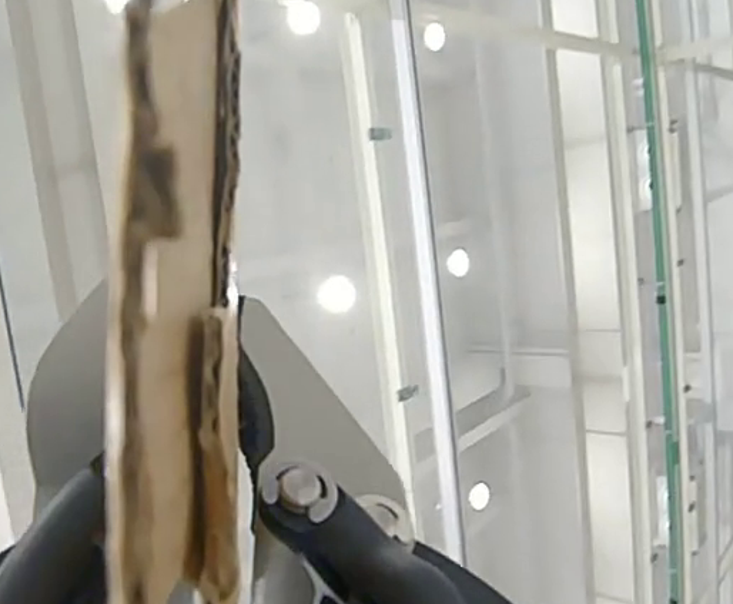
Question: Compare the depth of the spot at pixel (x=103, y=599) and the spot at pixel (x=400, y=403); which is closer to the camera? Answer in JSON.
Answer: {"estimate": "spot at pixel (x=103, y=599)"}

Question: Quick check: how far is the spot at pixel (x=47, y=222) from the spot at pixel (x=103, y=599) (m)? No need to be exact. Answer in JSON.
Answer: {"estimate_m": 4.0}

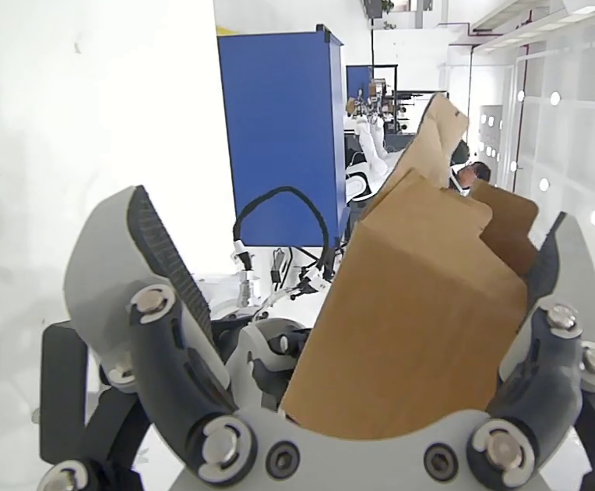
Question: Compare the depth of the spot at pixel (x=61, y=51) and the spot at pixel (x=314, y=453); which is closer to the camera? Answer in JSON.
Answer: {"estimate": "spot at pixel (x=314, y=453)"}

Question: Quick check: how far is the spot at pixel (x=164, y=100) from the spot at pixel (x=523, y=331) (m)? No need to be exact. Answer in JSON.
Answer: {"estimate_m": 0.5}

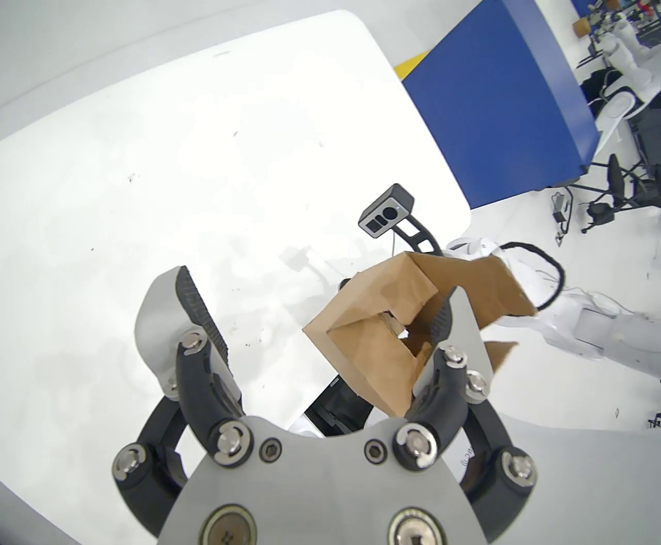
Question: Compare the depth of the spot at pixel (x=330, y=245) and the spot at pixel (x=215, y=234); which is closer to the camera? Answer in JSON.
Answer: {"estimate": "spot at pixel (x=215, y=234)"}

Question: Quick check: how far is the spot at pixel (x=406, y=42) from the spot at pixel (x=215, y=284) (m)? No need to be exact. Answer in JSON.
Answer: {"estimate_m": 2.1}

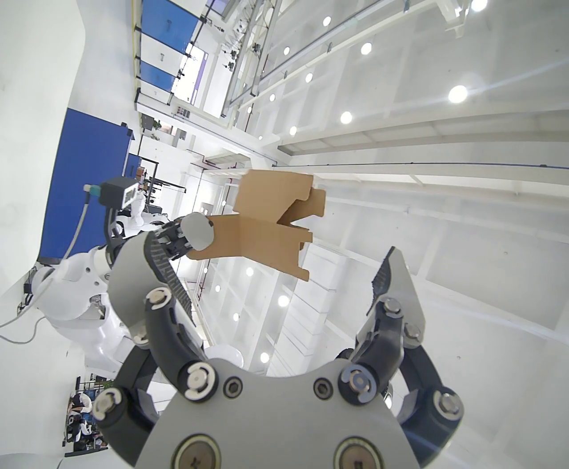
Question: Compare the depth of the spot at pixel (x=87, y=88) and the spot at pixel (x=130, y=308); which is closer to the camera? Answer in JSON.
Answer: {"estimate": "spot at pixel (x=130, y=308)"}

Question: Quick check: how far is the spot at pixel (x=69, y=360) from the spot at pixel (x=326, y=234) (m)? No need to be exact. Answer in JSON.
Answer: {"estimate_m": 6.0}

